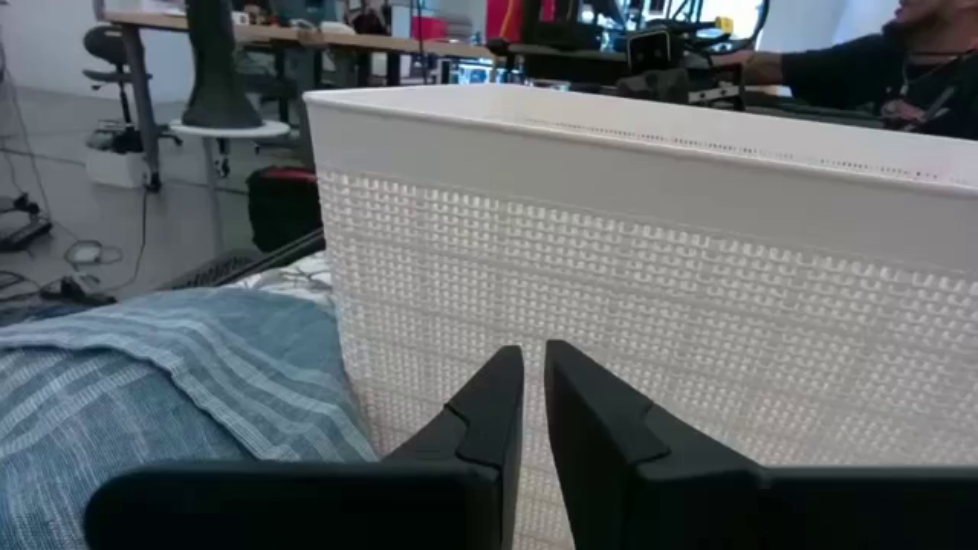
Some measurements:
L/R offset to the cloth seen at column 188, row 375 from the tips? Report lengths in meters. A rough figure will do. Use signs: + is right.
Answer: -0.12
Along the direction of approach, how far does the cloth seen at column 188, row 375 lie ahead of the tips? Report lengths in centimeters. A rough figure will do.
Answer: 6
